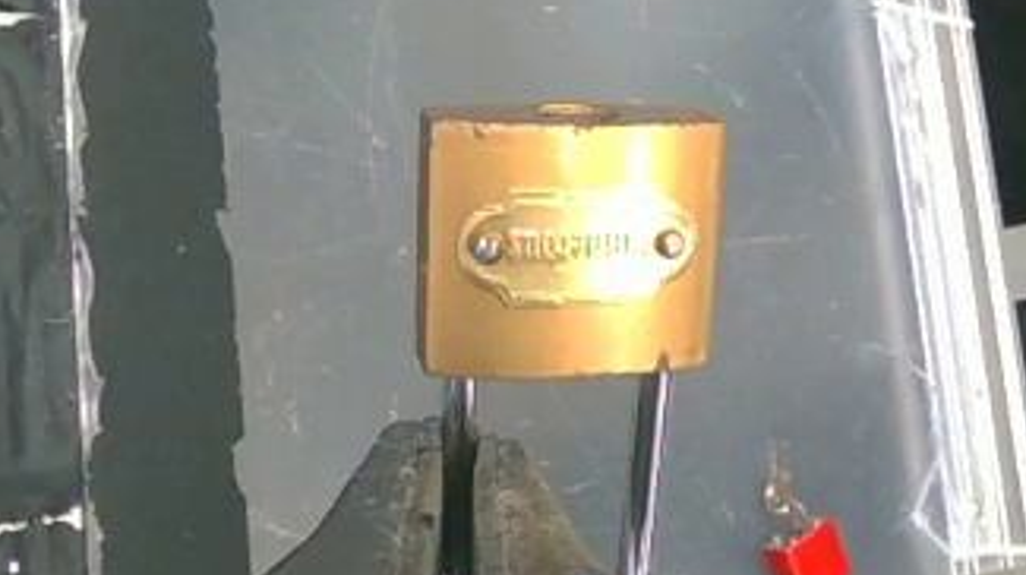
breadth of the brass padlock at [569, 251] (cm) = 3.0
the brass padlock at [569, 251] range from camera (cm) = 13.2
